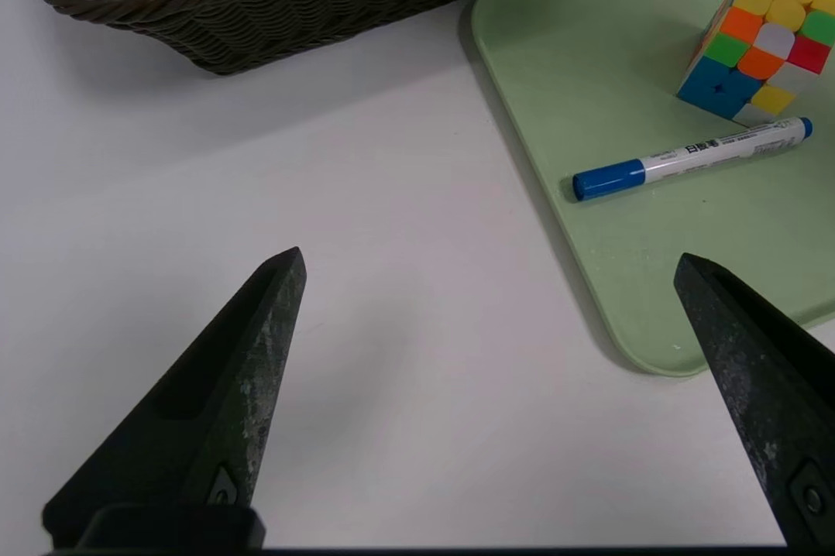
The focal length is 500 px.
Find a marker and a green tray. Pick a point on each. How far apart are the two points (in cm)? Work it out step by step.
Marker: pixel (776, 136), depth ~ 28.5 cm
Green tray: pixel (817, 217), depth ~ 28.9 cm
Offset in the image plane ~ 5.3 cm
Depth offset = 28.9 - 28.5 = 0.4 cm
Total distance = sqrt(offset in the image plane**2 + depth offset**2) = sqrt(5.3**2 + 0.4**2) = 5.3 cm
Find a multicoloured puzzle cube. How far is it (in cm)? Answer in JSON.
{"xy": [769, 39], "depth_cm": 25.4}
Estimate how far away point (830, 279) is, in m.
0.28
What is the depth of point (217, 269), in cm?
28.7
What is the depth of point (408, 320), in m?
0.28
